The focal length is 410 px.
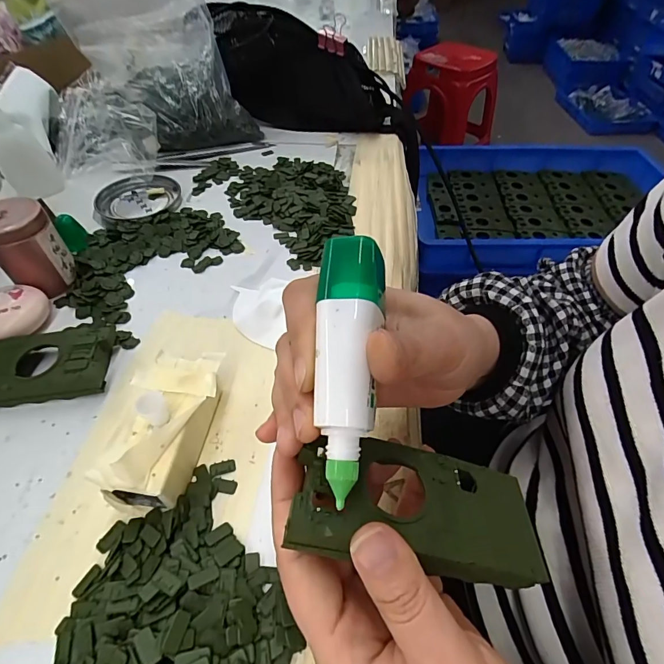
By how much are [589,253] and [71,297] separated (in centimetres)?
42.4

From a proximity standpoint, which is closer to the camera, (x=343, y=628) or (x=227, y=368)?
(x=343, y=628)

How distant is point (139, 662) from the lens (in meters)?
0.170

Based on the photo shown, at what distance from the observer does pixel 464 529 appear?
0.158 m

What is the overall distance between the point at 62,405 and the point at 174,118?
1.113ft

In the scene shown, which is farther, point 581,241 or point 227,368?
point 581,241

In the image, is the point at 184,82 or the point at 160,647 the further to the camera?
the point at 184,82

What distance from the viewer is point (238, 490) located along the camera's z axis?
9.09 inches

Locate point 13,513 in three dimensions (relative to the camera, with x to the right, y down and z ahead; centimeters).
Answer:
(-17.0, 9.7, 22.8)

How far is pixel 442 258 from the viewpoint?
2.365 ft

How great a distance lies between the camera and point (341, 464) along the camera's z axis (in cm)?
14.7

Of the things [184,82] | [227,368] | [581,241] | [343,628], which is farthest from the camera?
[581,241]

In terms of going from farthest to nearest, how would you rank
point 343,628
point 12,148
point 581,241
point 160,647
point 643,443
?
point 581,241, point 12,148, point 643,443, point 160,647, point 343,628

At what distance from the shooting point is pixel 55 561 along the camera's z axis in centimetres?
21.3

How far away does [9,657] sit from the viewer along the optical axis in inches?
7.42

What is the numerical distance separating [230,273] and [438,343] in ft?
0.742

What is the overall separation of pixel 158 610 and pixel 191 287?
223 mm

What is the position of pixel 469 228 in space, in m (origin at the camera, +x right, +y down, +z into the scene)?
(0.275, -0.207, 0.790)

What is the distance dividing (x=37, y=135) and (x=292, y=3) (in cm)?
57.5

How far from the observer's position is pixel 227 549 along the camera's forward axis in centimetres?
20.8

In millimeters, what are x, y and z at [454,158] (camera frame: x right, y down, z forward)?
(284, -403, 917)

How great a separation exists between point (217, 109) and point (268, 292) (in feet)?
0.917

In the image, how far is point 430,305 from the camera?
0.656ft
